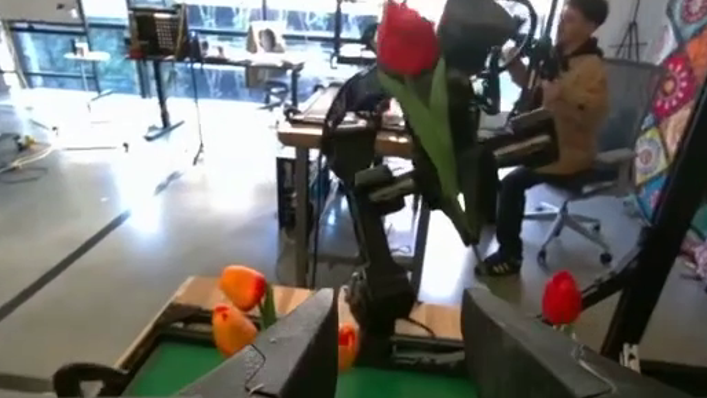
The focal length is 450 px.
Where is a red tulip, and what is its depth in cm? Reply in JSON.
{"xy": [561, 302], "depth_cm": 37.5}
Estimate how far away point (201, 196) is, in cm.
330.1
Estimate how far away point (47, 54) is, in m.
4.313
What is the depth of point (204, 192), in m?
3.351
